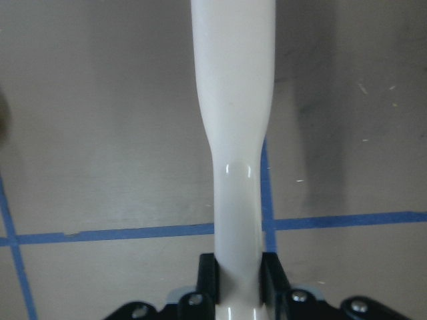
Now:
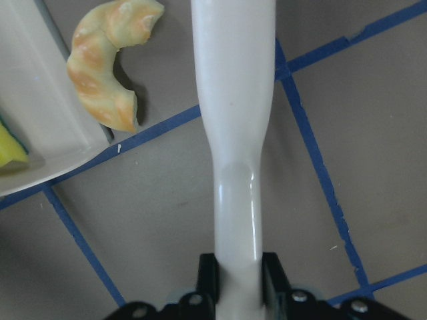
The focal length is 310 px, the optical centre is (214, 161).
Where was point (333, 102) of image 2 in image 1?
[48, 277]
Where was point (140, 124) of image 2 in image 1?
out of view
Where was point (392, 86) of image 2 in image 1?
[96, 283]
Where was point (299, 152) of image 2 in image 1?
[17, 303]
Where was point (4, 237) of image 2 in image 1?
out of view
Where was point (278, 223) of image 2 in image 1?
out of view
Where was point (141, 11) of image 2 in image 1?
out of view
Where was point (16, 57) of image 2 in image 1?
out of view
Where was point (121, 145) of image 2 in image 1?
out of view
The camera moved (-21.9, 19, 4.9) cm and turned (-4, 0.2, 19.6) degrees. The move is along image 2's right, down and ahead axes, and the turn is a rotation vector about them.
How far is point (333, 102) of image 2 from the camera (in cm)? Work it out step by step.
Match in image 1: (48, 277)
Lens distortion: small
Without the rotation = (48, 277) rotated by (4, -0.2, -19.6) degrees = (95, 301)
Parallax in x = 95 - 333 = -238 px
Pixels from centre = 95 - 214 = -119 px
Depth = (focal length * move right - pixels from centre * move ahead) / parallax = (310 * (-21.9) - (-119) * 4.9) / (-238) = (-6789 - (-583.1)) / (-238) = -6205.9 / (-238) = 26.1 cm
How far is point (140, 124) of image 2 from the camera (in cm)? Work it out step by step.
Match in image 1: out of view, so can't triangulate
Estimated depth ≈ 27.1 cm
